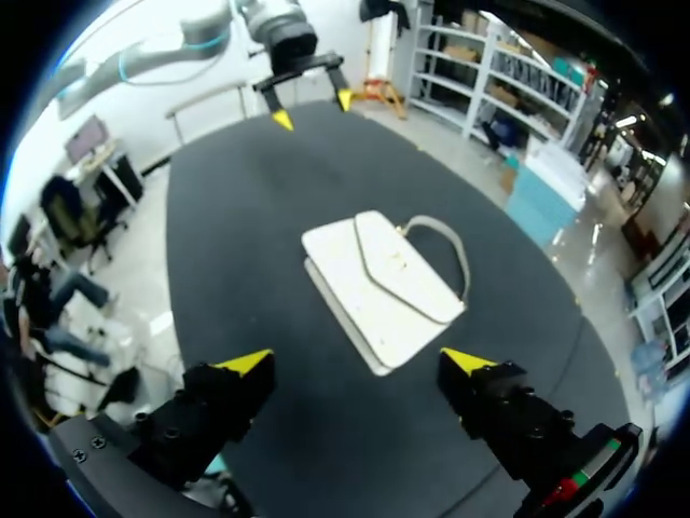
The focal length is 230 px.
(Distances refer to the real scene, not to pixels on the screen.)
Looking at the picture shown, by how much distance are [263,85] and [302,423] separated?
463 millimetres

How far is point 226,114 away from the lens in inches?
67.44

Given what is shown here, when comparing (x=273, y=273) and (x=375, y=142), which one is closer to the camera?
(x=273, y=273)

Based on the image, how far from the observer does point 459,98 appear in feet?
8.42

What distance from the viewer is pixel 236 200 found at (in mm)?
424

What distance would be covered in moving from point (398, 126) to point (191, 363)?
285.3 cm

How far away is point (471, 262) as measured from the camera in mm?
364

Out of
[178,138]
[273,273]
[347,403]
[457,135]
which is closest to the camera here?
[347,403]

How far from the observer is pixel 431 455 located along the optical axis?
0.661 ft

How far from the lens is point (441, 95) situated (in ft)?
8.99

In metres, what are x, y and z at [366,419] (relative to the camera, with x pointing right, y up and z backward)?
(0.015, -0.180, -0.231)

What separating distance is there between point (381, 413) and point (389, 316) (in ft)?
0.40

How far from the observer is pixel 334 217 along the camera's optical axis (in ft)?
1.32

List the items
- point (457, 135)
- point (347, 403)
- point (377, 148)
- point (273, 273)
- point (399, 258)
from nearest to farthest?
1. point (347, 403)
2. point (399, 258)
3. point (273, 273)
4. point (377, 148)
5. point (457, 135)

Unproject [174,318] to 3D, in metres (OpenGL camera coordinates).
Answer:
(-0.287, -0.081, -0.277)

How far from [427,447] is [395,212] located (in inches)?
15.30

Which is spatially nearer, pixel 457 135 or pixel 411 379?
pixel 411 379

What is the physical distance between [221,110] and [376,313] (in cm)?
254.9

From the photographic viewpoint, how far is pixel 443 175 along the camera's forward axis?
0.51 metres

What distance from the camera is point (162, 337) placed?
0.90 metres

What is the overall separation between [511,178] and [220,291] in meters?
2.25

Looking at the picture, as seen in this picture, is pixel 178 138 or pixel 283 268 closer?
pixel 283 268

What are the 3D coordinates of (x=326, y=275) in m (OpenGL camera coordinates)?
(-0.032, -0.009, -0.268)
